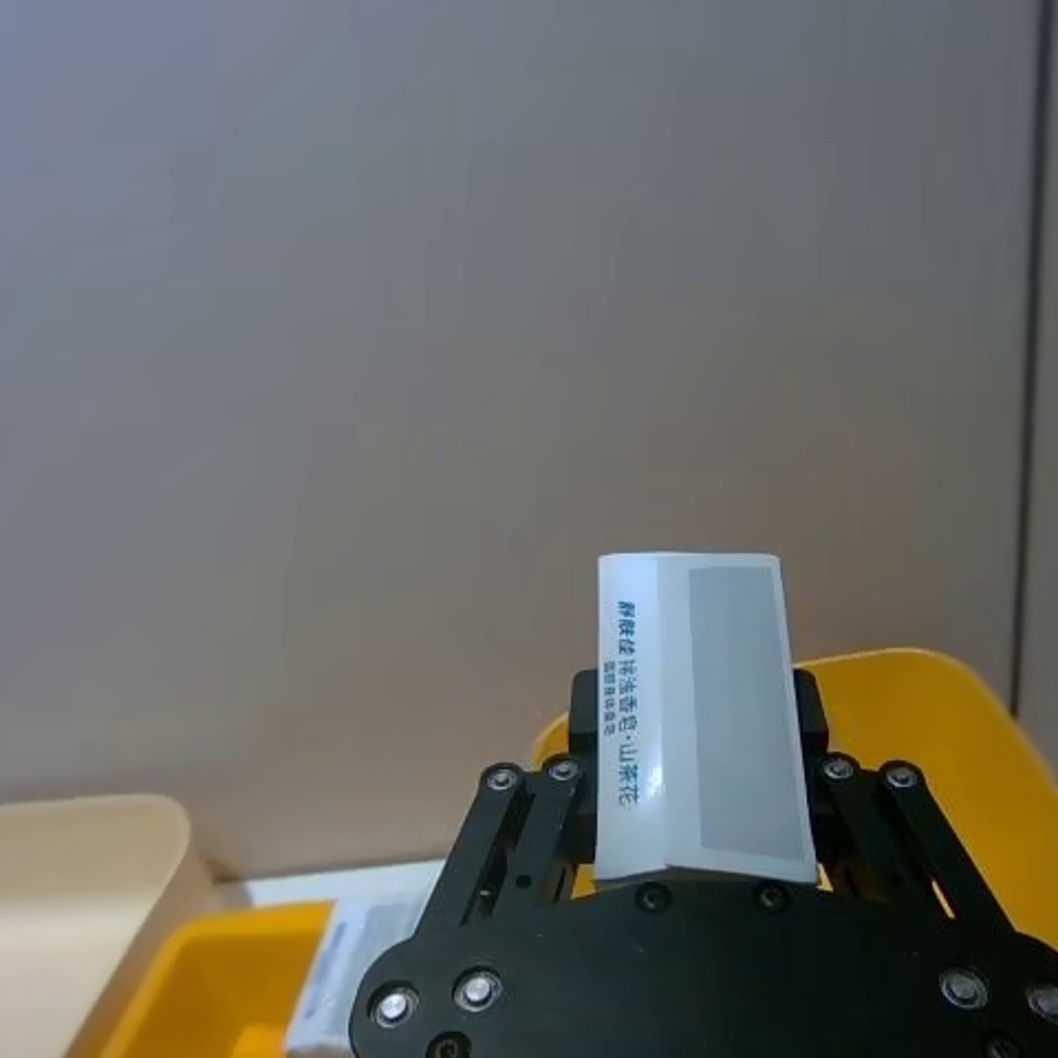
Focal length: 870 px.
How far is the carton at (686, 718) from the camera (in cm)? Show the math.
Physical span ≈ 3.4 cm
Edges: (598, 718), (796, 718)
Apparent span = 796 − 598 = 198 px
Distance from the camera = focal length × physical span / apparent span = 870 × 3.4 / 198 = 14.9 cm
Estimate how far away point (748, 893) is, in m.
0.121
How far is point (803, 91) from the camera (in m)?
0.303
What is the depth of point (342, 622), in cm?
41.9
